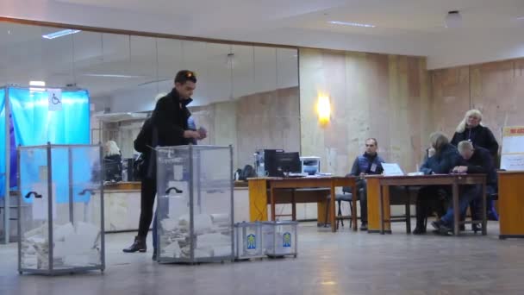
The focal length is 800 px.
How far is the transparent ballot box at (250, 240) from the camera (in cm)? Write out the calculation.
Opposite edges: (248, 221), (248, 259)
Physical size: about 34.4 cm
Size in pixels = 259 - 221 = 38 px
Distance = focal length * physical size / size in pixels = 800 * 34.4 / 38 = 724.2 cm
